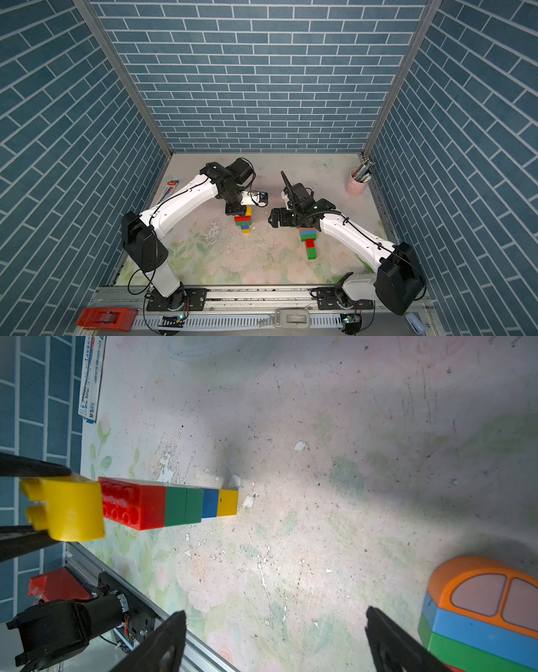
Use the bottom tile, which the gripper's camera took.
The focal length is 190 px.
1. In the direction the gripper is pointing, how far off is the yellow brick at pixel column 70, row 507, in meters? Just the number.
0.03
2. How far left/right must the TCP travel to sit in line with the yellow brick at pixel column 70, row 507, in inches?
left 4
